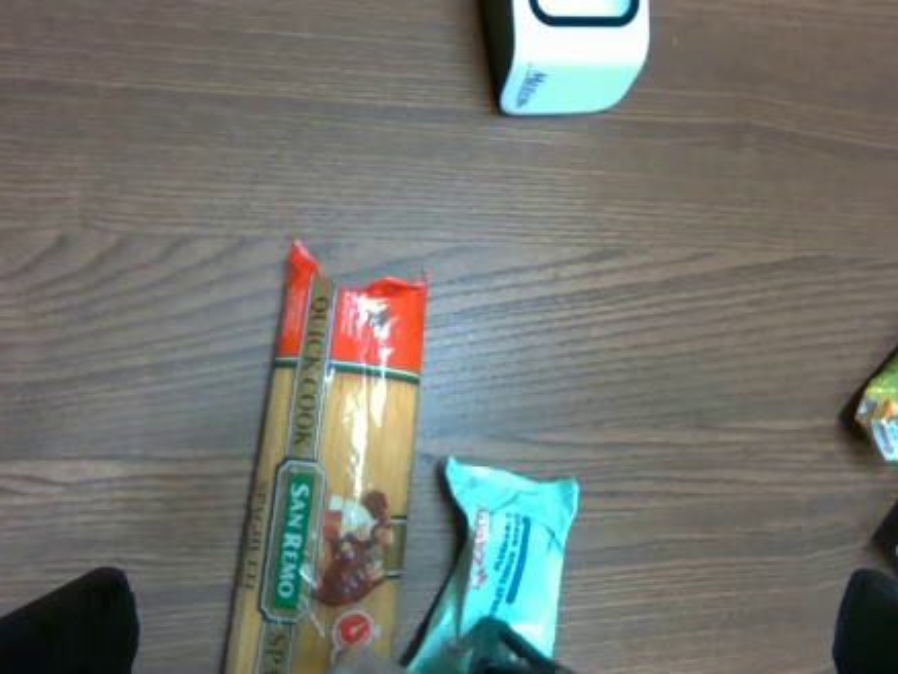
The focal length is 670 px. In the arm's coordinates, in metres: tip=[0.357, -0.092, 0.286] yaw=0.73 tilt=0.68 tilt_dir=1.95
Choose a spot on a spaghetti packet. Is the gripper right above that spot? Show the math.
Spaghetti packet: at (329, 502)
Going straight down, the gripper lands at: (335, 524)
Gap right in the image ≈ -0.003 m
Gap up in the image ≈ 0.010 m
Image right, in the arm's axes = (cos(yaw), sin(yaw)) = (cos(0.73), sin(0.73)) = (0.745, 0.667)
Image up, in the arm's axes = (-sin(yaw), cos(yaw)) = (-0.667, 0.745)
Move = gap right * image right + gap up * image up = -0.003 * (0.745, 0.667) + 0.010 * (-0.667, 0.745) = (-0.009, 0.005) m
New position = tip + move = (0.357, -0.092) + (-0.009, 0.005) = (0.348, -0.087) m
Length of the move = sqrt((-0.009)^2 + 0.005^2) = 0.010 m
Lined up (within 0.02 m)? 0.010 < 0.02, so yes
